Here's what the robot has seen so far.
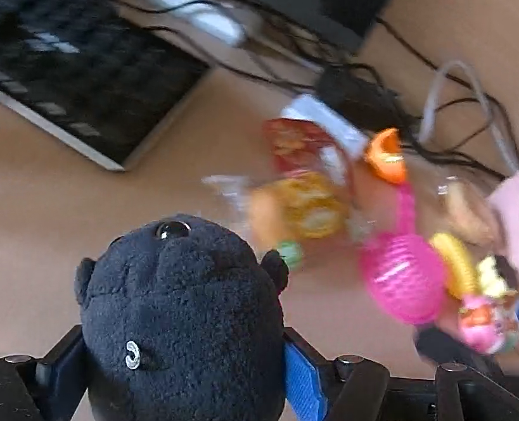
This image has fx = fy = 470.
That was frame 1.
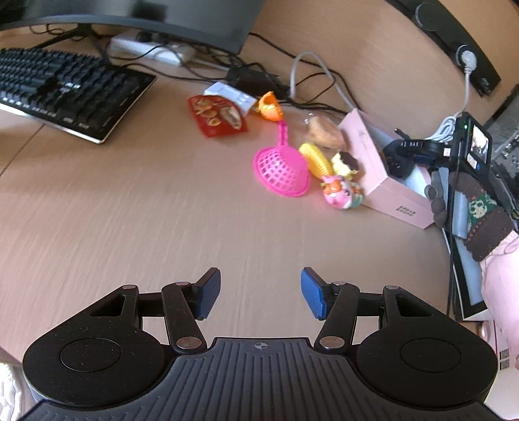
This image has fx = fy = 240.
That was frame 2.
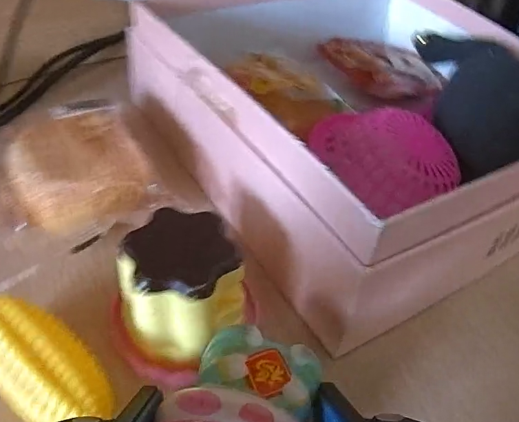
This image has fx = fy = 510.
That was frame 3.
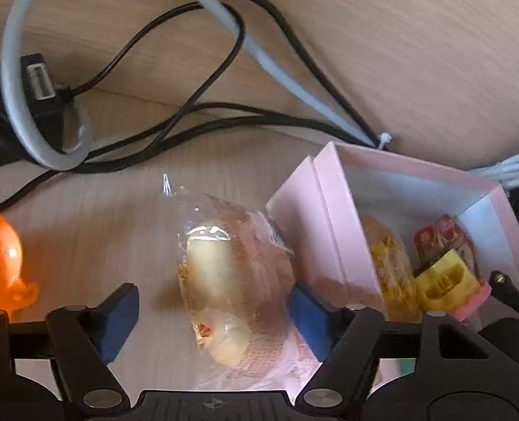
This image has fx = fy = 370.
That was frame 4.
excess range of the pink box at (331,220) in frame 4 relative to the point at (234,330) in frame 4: 3.8 cm
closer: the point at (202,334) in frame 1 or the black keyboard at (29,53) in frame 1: the point at (202,334) in frame 1
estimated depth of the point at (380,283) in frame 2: 29.7 cm
